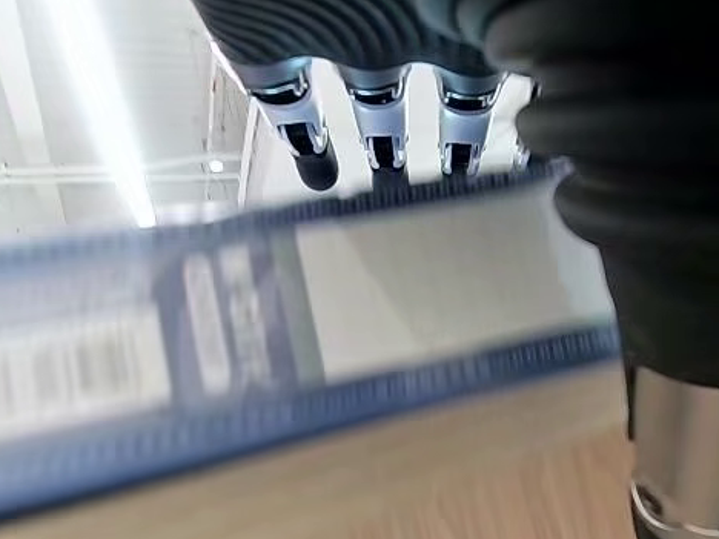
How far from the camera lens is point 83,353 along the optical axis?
0.242ft

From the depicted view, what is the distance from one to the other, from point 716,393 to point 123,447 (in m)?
0.084

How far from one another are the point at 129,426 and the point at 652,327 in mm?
76

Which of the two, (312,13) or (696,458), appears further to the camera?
(312,13)

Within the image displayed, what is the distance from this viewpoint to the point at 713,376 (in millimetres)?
59

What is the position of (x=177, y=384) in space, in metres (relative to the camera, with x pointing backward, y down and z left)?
(-0.075, 0.017, 0.027)

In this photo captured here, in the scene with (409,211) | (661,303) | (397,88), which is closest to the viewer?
(661,303)

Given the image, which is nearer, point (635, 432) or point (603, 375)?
point (635, 432)

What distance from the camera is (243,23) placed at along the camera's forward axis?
0.295 ft

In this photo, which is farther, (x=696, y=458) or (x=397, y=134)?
(x=397, y=134)

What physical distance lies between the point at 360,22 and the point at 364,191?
0.029 metres

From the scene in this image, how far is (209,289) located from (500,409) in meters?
0.062

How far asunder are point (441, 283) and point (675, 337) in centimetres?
3.5

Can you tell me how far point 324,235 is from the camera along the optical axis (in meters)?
0.079

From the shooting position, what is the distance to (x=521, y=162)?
0.285 ft

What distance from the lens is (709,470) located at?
63 mm

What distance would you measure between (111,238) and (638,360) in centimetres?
8.0

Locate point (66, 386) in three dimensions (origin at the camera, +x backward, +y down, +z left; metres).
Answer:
(-0.073, 0.017, 0.041)

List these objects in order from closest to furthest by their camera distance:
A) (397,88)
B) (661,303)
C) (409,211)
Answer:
(661,303) → (409,211) → (397,88)

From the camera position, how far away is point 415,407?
0.078 m

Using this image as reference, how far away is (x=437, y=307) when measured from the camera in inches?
3.12

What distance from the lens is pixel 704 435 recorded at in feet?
0.204

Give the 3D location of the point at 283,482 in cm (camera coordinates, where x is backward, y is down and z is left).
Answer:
(-8.4, 3.8, 1.3)
